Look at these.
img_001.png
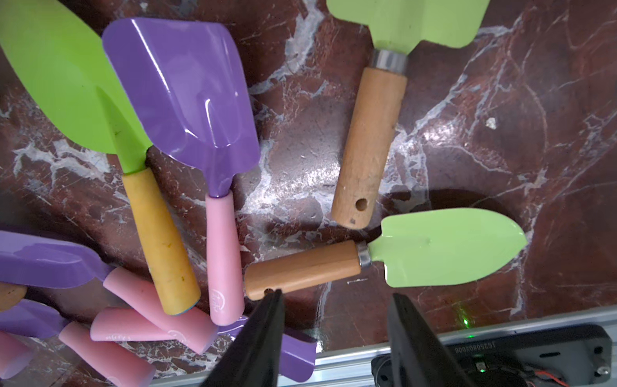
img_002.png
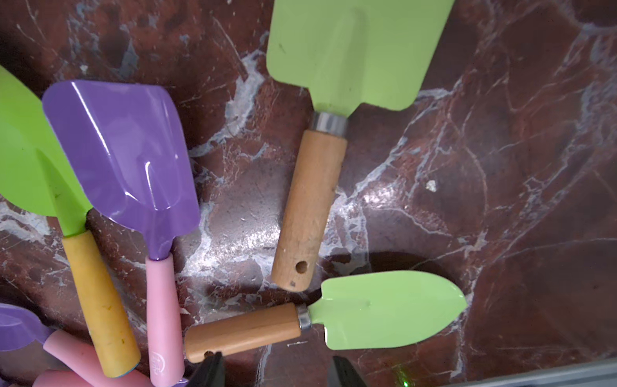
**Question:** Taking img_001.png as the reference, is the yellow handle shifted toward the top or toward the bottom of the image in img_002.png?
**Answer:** Toward the bottom.

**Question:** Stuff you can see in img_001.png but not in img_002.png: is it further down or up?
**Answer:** Down.

